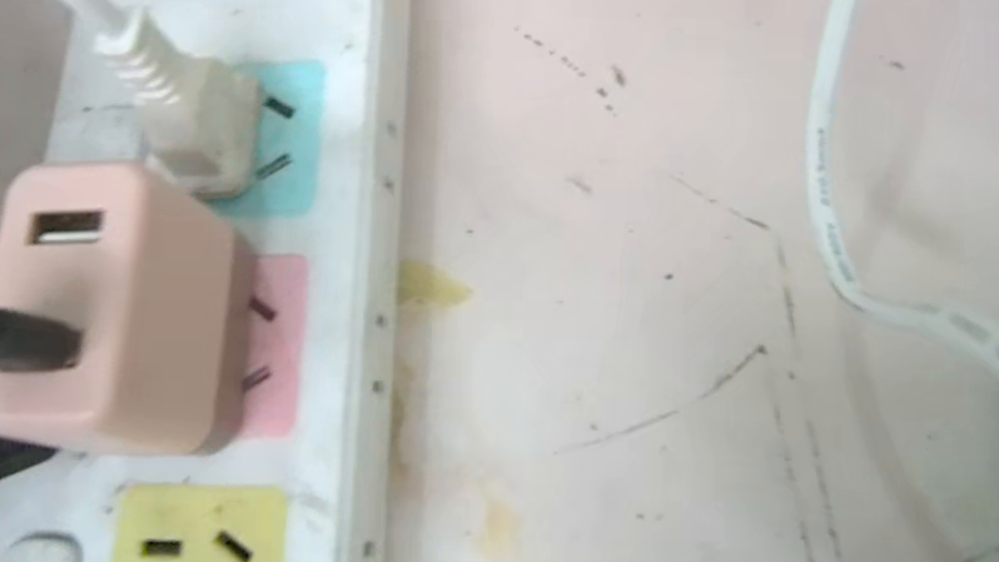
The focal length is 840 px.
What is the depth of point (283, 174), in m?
0.18
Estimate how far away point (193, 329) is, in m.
0.15
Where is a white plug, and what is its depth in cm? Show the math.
Location: (195, 99)
Edges: (152, 20), (242, 191)
Apparent size = √((242 − 152)² + (191 − 20)²) = 193 px
Real size ≈ 4.0 cm
Distance from the camera = focal length × real size / apparent size = 840 × 4.0 / 193 = 17.4 cm
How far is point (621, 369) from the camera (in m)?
0.19
